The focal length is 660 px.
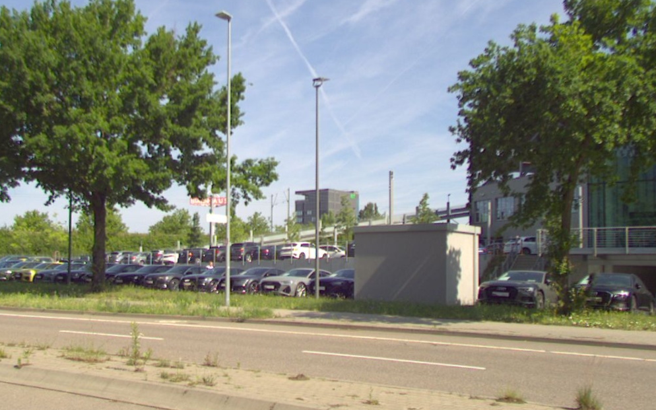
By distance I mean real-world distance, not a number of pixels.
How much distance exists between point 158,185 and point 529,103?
15.7 m

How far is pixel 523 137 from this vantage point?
16363mm

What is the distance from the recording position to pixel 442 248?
2236 centimetres

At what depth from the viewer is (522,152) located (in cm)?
1618

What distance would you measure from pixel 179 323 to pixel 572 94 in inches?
436

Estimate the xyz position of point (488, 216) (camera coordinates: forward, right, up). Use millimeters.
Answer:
(78870, 18140, -1325)

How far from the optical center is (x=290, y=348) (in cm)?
1153

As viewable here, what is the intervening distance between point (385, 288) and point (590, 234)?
7543mm

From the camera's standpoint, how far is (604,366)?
10092mm

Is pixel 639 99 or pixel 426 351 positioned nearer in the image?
pixel 426 351

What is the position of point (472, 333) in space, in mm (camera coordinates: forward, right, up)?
(15195, 3179, -2807)

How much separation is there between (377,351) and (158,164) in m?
23.2

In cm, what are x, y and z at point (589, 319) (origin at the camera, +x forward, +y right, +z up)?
(1706, 633, -276)

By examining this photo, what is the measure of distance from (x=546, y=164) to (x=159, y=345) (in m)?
11.9

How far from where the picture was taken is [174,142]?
27941 mm

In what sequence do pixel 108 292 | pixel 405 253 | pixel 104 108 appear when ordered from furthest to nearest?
1. pixel 108 292
2. pixel 104 108
3. pixel 405 253

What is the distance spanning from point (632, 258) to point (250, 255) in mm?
25206

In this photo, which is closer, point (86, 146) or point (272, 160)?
point (86, 146)

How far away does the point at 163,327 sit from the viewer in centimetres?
1578

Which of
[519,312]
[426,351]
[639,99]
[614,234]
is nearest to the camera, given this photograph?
[426,351]

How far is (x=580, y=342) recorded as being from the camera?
553 inches

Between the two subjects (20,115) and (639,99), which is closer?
(639,99)

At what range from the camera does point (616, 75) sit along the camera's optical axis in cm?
1528
